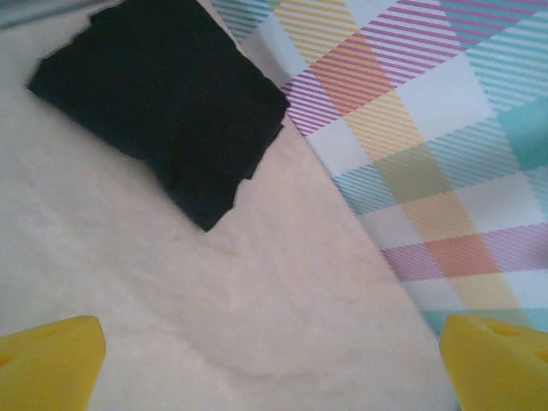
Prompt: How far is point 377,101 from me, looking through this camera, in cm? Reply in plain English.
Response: Point 377,101 lies at roughly 46.0 cm from the camera.

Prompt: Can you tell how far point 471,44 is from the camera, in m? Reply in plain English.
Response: In this image, the depth of point 471,44 is roughly 0.367 m.

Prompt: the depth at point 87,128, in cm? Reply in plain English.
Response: In this image, the depth of point 87,128 is roughly 33.0 cm.

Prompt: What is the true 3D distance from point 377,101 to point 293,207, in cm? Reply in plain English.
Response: The distance from point 377,101 to point 293,207 is 18.8 cm.

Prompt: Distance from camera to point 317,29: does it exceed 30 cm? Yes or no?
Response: yes

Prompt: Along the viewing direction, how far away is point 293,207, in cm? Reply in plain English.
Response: In this image, the depth of point 293,207 is roughly 49.7 cm.

